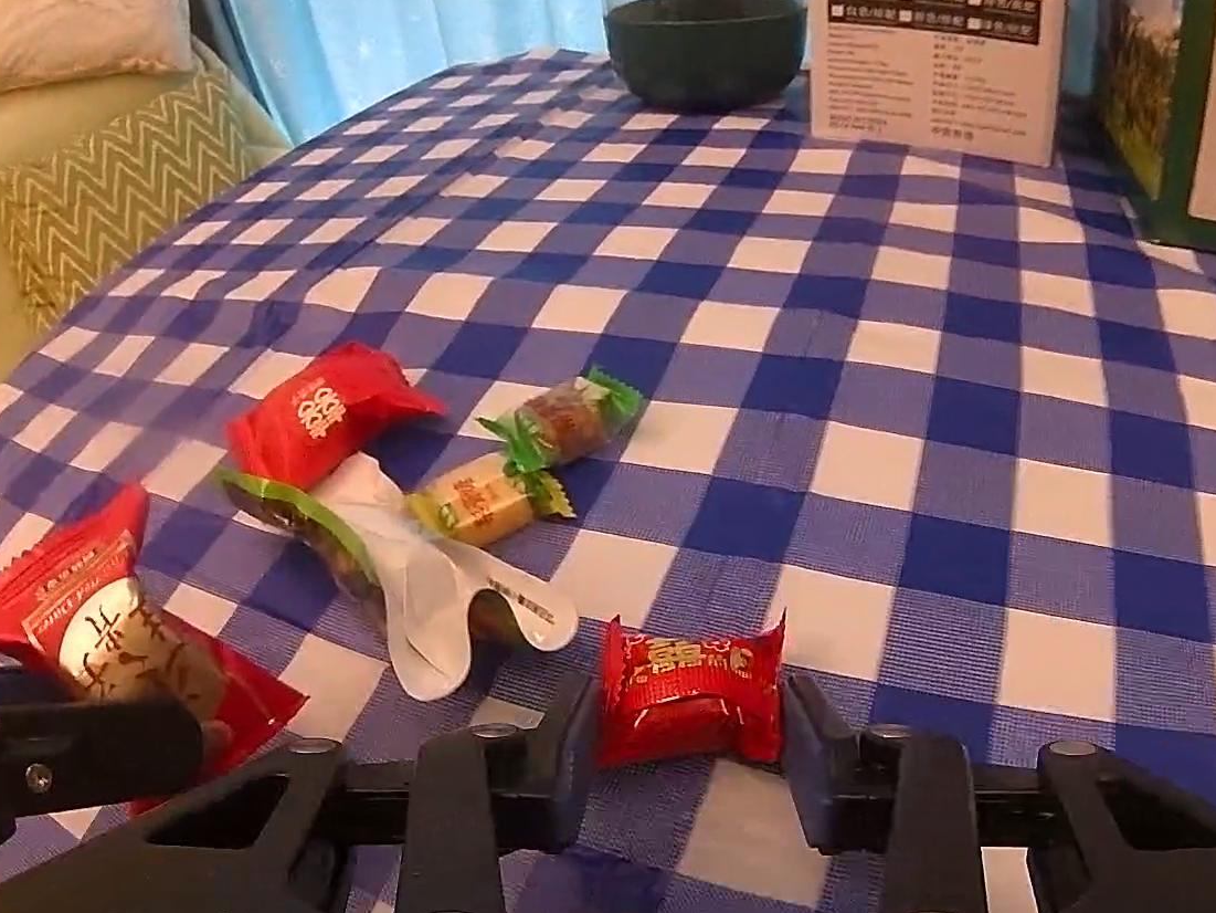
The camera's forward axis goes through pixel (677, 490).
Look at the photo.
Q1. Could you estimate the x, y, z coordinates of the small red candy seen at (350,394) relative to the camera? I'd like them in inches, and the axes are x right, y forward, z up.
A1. (-4.1, 9.5, 1.3)

